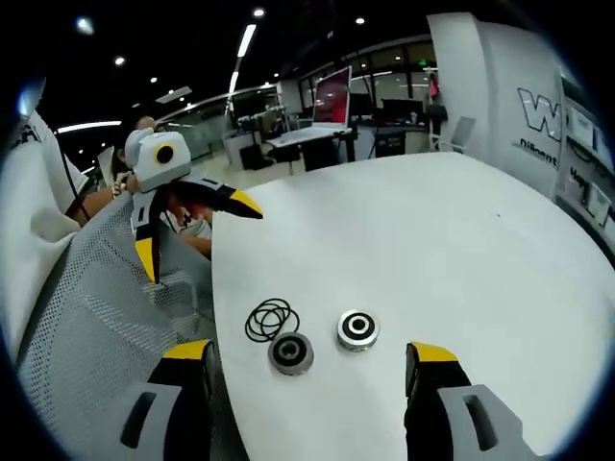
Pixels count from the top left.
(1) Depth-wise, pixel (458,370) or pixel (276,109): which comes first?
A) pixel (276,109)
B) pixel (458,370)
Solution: B
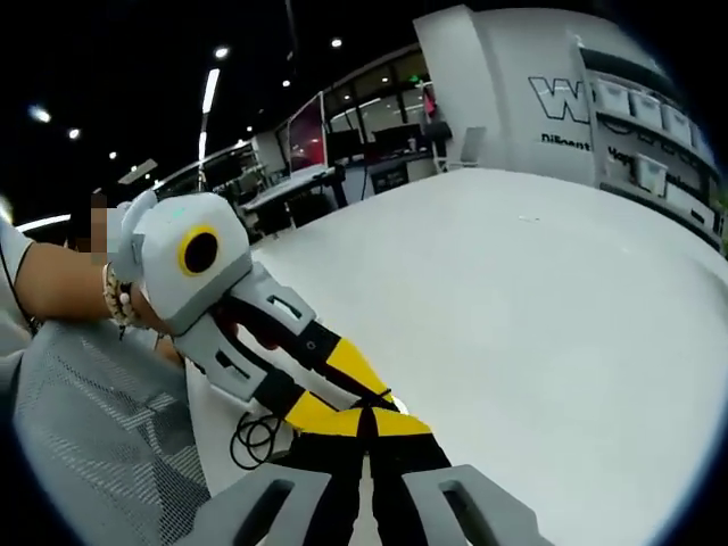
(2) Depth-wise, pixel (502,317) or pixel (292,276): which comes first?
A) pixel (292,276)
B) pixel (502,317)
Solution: B
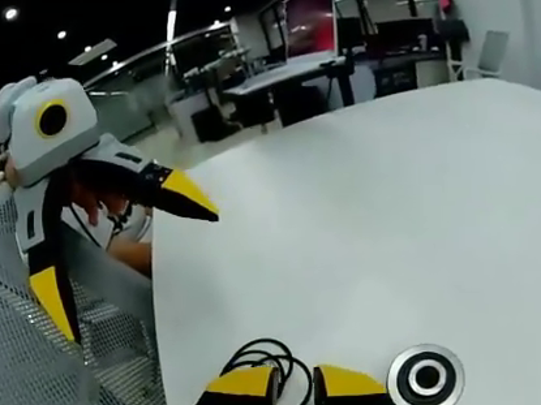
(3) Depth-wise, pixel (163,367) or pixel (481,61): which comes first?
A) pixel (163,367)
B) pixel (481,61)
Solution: A
